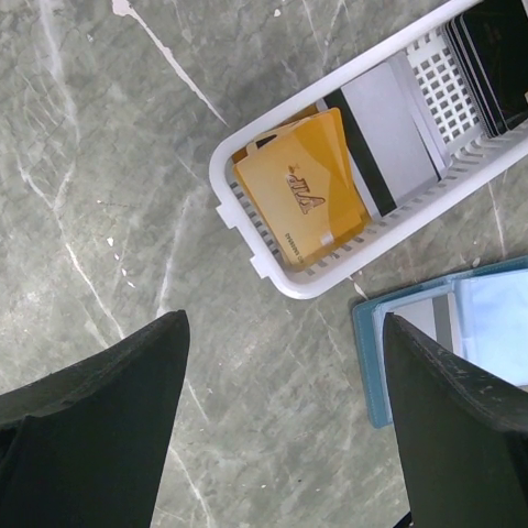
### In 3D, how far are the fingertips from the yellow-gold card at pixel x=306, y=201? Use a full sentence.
Distance from the claw tips to the yellow-gold card at pixel x=306, y=201 is estimated at 15.4 centimeters.

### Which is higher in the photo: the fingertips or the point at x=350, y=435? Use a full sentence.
In the photo, the fingertips appear higher than the point at x=350, y=435.

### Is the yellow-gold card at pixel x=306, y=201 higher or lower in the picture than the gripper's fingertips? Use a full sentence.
In the picture, the yellow-gold card at pixel x=306, y=201 appears higher than the gripper's fingertips.

